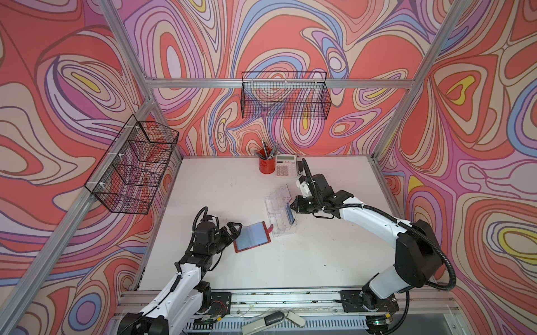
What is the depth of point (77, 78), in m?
0.609
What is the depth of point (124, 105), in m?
0.811
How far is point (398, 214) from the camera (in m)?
1.042
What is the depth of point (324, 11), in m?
0.768
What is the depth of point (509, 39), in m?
0.576
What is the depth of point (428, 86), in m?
0.878
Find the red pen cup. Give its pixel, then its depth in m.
(266, 166), 1.115 m
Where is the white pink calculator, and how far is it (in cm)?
(286, 164), 117.7 cm
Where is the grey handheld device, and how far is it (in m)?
(273, 319), 0.669 m
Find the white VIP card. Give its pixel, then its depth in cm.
(279, 188), 97.7 cm
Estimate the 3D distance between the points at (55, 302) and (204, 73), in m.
0.912
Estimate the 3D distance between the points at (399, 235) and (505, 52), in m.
0.633
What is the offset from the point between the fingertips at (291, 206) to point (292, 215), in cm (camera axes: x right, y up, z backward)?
0.2, -3.7, 1.6
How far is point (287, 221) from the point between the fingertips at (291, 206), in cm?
7.5
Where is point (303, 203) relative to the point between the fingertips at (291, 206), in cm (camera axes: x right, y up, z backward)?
3.5, 2.8, 10.3
